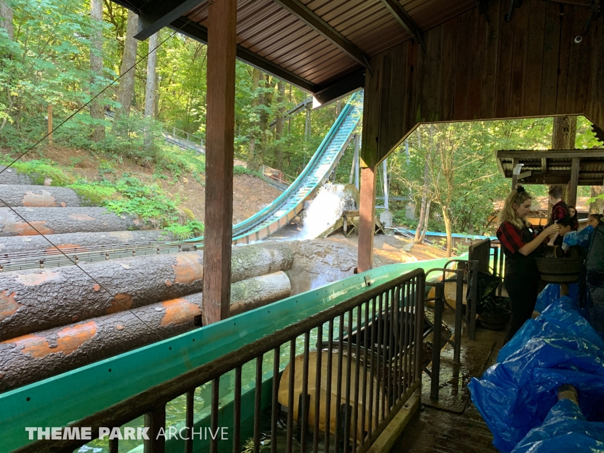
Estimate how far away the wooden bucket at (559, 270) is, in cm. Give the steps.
Edge pixels: (536, 264), (582, 264)
True size ≈ 34.1 cm
Apparent size = 582 − 536 = 46 px
Focal length ≈ 410 px
Distance = focal length × true size ÷ apparent size = 410 × 34.1 ÷ 46 = 303.9 cm
